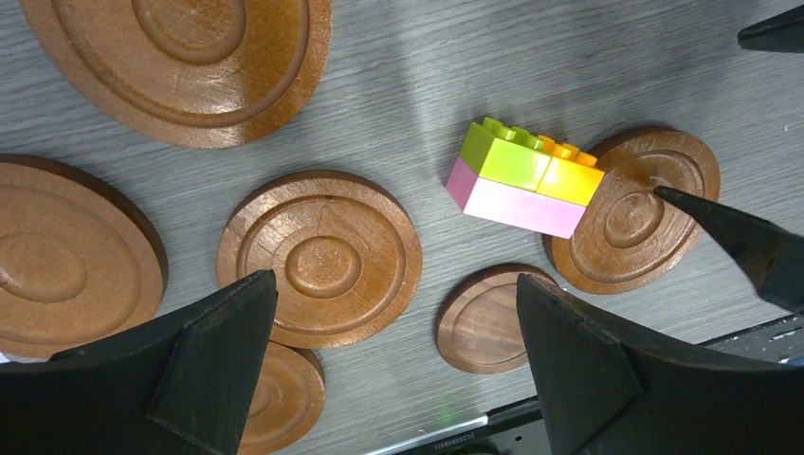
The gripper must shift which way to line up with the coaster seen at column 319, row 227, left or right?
Left for the coaster seen at column 319, row 227.
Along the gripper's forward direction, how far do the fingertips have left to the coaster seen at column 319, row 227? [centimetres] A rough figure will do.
5 centimetres along the approach axis.
